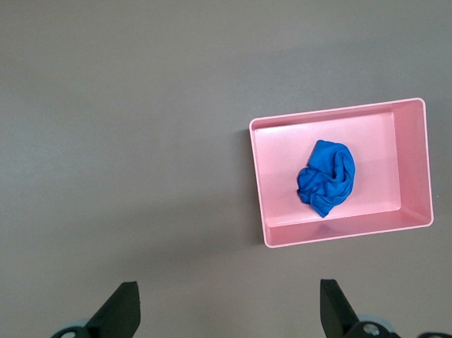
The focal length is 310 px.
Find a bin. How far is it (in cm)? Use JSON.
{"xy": [343, 235], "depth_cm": 58.5}
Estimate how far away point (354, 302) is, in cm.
69.3
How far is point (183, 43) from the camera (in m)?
0.631
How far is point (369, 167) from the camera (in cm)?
66.0
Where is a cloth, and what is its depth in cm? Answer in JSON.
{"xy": [327, 176], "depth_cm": 62.0}
